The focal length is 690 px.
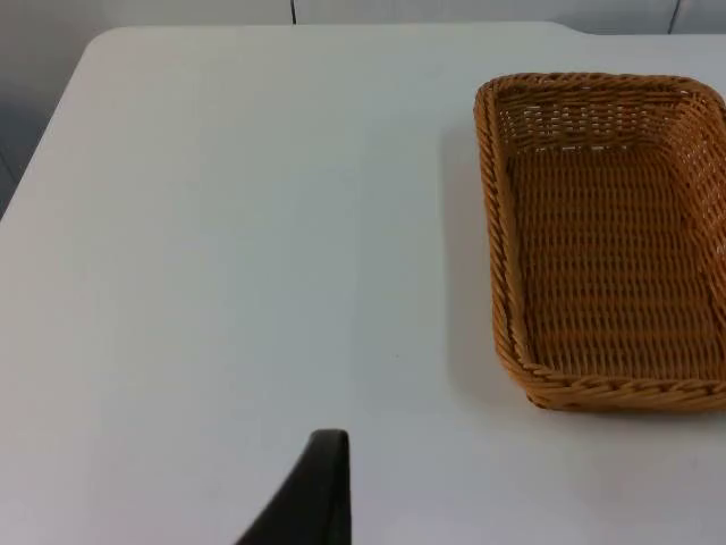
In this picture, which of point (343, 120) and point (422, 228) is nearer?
point (422, 228)

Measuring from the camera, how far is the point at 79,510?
41.5 cm

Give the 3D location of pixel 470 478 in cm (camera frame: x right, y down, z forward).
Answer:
(6.2, 11.8, 42.3)

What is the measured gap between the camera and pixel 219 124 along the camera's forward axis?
650mm

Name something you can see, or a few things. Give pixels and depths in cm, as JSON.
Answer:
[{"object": "basket", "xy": [613, 239], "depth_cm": 53.3}]

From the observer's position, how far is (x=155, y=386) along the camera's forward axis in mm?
468

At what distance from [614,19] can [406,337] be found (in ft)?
1.532

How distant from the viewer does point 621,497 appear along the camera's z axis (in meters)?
0.415

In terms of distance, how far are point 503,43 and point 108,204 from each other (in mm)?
429

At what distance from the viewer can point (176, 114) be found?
26.02 inches

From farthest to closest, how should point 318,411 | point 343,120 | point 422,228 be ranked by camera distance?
point 343,120, point 422,228, point 318,411

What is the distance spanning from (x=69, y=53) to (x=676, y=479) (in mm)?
714

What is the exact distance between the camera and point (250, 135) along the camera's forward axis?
0.639 metres

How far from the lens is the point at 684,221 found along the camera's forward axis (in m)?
0.548

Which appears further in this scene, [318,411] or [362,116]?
[362,116]

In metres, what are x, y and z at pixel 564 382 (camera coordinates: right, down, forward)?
(0.115, 0.057, 0.410)

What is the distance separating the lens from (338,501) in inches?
5.41

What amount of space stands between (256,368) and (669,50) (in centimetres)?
54.3
